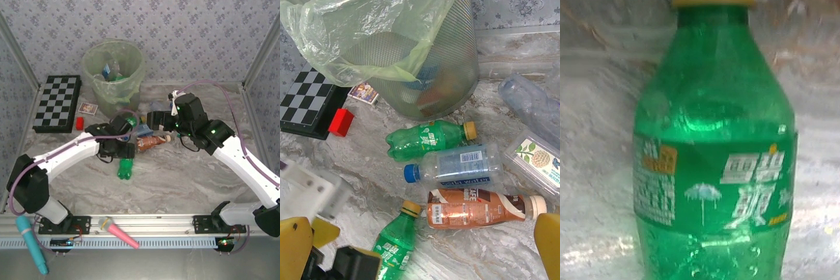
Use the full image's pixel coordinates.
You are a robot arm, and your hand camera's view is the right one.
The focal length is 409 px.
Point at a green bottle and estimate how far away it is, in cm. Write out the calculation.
Pixel: (712, 181)
Edge pixels: (633, 156), (795, 156)
Apparent size = 795 - 633 = 162 px
Physical size ≈ 5.6 cm
Distance = focal length · physical size / apparent size = 409 · 5.6 / 162 = 14.1 cm
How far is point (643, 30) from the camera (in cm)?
17.6
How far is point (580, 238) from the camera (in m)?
0.189
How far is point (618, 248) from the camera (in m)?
0.192
